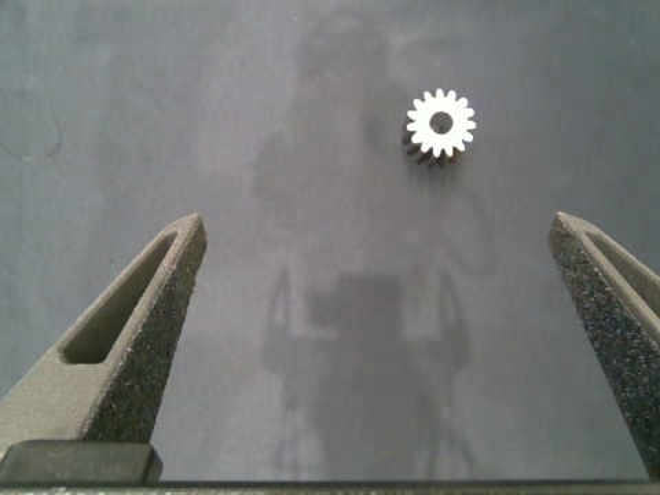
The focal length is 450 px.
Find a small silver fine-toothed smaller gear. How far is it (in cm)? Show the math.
Location: (437, 128)
Edge pixels: (435, 163), (444, 94)
Size in the image = √((444 − 435)² + (163 − 94)²) = 70 px
Physical size ≈ 4.2 cm
Depth = focal length × physical size ÷ size in the image = 450 × 4.2 ÷ 70 = 27.0 cm
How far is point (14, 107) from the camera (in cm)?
29.7
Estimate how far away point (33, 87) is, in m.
0.298
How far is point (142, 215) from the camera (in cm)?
29.3
